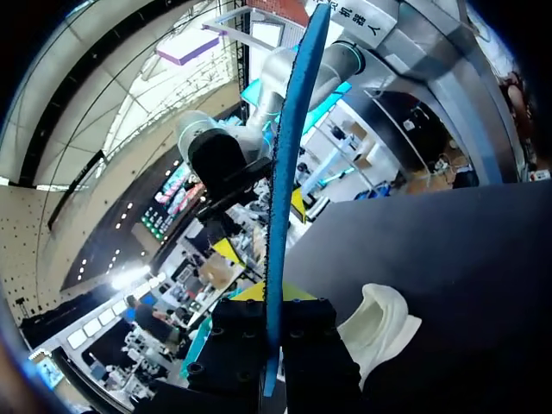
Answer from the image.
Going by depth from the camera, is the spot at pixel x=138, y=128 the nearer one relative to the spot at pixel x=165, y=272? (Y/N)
Y

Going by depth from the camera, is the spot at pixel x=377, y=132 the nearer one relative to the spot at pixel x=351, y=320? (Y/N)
N

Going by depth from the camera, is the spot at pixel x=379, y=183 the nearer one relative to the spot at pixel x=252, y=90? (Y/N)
N

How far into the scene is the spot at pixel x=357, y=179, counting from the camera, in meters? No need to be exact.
Roughly 3.2 meters

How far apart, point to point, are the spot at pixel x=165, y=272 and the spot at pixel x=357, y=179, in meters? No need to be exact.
Roughly 7.0 meters

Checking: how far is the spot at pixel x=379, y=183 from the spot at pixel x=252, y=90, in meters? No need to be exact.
Roughly 1.7 meters

